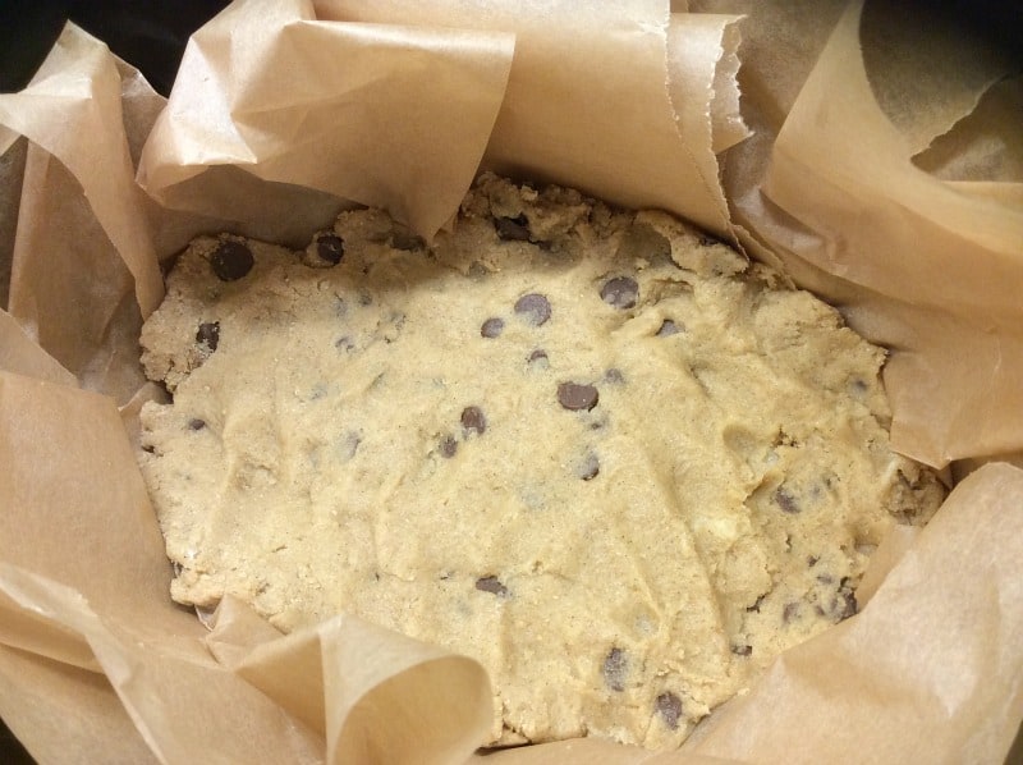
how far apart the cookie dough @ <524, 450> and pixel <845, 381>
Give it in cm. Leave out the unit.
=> 9.6
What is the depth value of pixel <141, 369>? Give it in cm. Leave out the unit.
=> 44.4
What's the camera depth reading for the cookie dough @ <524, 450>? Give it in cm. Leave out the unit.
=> 41.3
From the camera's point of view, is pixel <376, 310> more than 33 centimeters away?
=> yep
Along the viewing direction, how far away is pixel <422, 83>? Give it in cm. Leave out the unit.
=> 40.5
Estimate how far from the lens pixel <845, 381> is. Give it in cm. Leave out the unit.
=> 42.6
